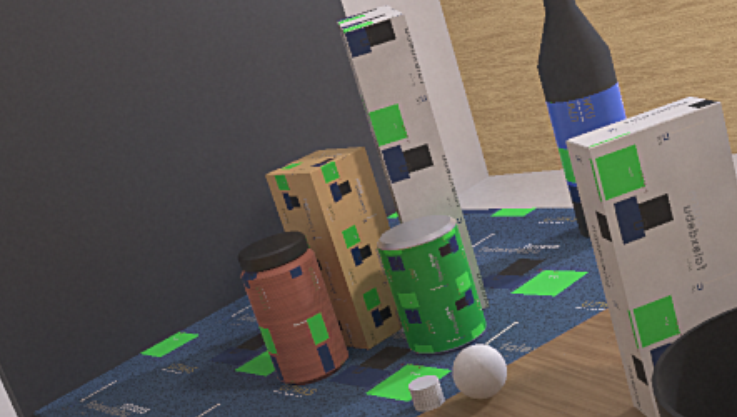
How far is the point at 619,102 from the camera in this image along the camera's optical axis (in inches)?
42.33

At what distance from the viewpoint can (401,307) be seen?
3.067 ft

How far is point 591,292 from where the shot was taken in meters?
0.96

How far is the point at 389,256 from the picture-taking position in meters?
0.92

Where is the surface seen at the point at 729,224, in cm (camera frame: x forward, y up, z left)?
(67.9, -1.0, -23.6)

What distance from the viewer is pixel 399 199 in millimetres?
977

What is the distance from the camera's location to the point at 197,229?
4.124 ft

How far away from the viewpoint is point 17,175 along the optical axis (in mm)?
1119

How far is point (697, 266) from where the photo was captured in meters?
0.68

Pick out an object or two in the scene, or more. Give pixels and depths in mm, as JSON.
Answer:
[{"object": "box", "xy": [342, 237], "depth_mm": 978}, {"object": "ball", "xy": [479, 371], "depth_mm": 798}, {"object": "cap", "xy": [426, 392], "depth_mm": 827}, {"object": "can", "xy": [432, 284], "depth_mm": 910}]
